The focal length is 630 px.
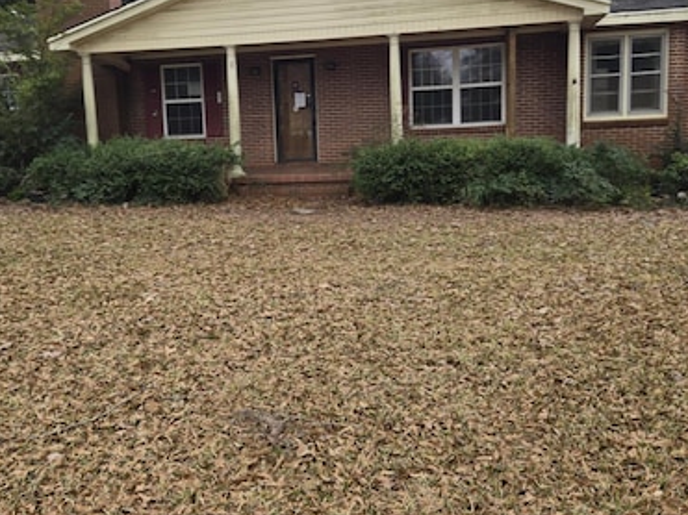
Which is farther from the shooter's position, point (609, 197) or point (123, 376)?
point (609, 197)

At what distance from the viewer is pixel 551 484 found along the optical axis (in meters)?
3.00

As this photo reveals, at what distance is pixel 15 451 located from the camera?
3.15 meters

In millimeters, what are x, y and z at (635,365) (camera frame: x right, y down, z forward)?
(1749, 639, 4097)

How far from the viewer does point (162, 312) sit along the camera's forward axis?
5041 millimetres

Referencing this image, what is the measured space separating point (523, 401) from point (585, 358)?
2.46 feet

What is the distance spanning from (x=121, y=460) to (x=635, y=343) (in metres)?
3.29

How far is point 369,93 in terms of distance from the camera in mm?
12831

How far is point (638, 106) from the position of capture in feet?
41.0

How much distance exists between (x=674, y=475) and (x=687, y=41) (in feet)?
36.8

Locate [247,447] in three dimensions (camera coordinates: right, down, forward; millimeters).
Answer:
(-492, 940, 3242)

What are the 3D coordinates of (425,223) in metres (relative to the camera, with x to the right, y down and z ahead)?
(1.06, -0.48, 8.55)

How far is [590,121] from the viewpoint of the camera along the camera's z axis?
40.6ft

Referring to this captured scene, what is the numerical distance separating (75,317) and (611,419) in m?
3.77

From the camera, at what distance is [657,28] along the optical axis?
12.0 metres

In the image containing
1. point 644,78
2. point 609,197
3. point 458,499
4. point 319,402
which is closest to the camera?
point 458,499

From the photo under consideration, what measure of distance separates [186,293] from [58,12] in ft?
27.9

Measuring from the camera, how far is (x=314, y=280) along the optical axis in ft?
19.4

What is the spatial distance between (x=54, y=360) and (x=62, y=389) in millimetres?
470

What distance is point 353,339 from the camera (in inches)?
178

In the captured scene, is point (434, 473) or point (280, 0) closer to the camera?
point (434, 473)

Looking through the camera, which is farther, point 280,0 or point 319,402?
point 280,0

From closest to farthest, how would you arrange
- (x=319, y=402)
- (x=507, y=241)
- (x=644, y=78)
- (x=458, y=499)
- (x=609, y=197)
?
(x=458, y=499)
(x=319, y=402)
(x=507, y=241)
(x=609, y=197)
(x=644, y=78)
